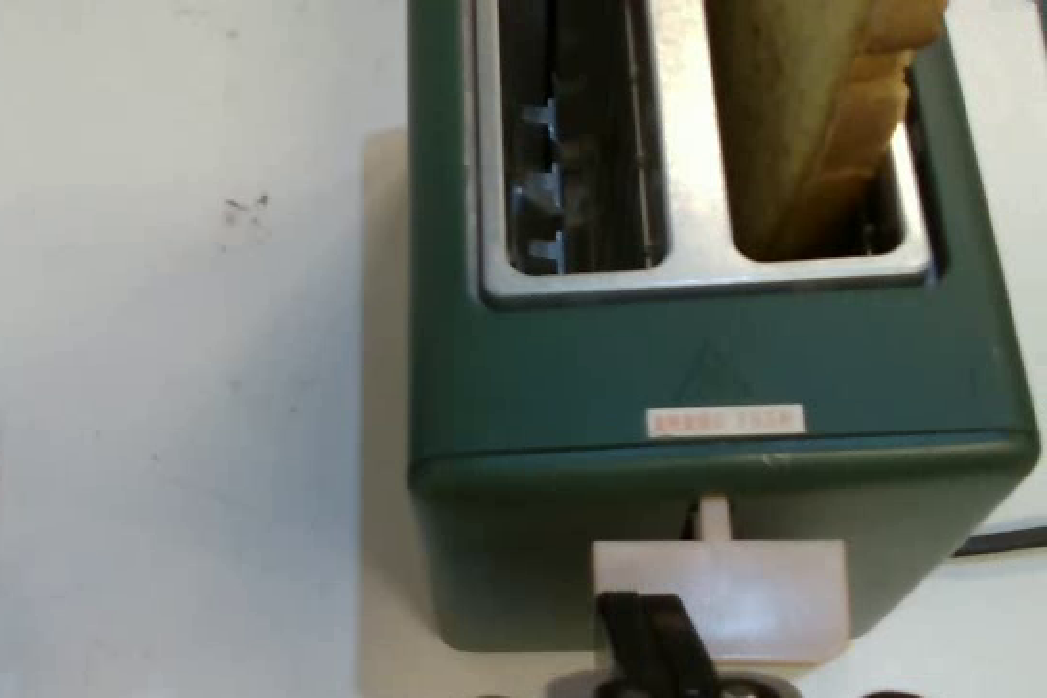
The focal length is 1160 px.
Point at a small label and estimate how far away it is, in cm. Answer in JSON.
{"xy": [704, 420], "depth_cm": 23.2}
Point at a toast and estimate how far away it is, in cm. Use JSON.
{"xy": [810, 71], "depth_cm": 25.6}
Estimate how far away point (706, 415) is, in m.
0.232
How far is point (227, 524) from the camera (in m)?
0.406
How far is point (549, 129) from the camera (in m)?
0.368
